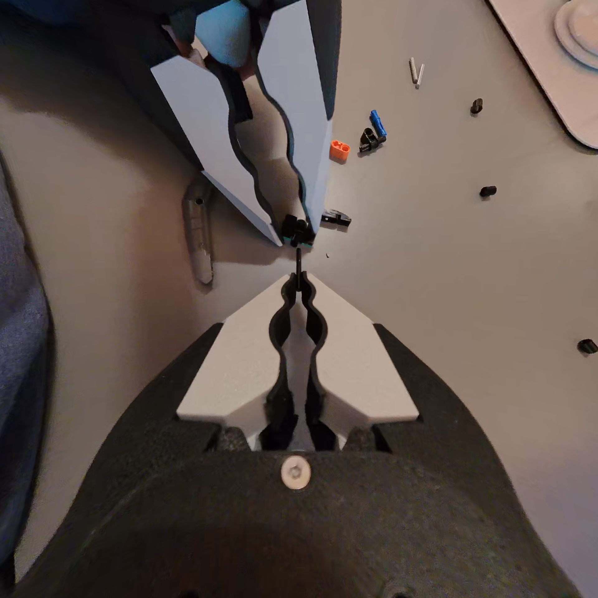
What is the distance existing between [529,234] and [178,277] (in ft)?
0.881

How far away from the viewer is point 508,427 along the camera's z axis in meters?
0.168

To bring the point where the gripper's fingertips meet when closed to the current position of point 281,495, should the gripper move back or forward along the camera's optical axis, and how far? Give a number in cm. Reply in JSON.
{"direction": "back", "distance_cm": 10.6}

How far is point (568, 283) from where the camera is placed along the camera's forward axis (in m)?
0.195

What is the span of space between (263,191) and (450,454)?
18.2 cm

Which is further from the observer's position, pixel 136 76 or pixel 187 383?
pixel 136 76

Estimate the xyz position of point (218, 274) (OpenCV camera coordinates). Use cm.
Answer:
(-5.4, -1.6, 16.9)

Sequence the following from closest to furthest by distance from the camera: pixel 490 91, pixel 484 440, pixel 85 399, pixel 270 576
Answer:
pixel 270 576 → pixel 484 440 → pixel 85 399 → pixel 490 91

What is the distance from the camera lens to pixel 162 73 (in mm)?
104

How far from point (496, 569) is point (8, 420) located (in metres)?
0.193

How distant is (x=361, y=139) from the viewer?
0.656ft

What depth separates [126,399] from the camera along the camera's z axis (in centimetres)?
14.7

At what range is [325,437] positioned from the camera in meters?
0.155

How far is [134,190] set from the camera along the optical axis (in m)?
0.174

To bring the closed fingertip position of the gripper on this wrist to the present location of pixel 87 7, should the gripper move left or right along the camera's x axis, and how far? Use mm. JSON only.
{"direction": "left", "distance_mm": 77}

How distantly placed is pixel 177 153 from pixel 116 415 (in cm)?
17.8

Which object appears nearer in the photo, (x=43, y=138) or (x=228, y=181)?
(x=228, y=181)

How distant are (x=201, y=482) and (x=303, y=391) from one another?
11.6 cm

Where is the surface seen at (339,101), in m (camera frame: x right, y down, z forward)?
(0.034, -0.164, 0.208)

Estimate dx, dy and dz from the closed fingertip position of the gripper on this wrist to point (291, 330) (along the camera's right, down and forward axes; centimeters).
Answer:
(-0.5, 3.6, 1.4)

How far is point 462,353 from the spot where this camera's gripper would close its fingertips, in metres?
0.128

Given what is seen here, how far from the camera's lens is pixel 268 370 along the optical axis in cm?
7.6

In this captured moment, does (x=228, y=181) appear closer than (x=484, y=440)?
No

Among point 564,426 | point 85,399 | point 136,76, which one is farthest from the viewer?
point 564,426

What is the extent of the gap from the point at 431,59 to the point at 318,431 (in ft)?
1.070

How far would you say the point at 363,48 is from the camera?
0.221 meters

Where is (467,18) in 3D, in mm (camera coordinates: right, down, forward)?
(163, -271, 242)
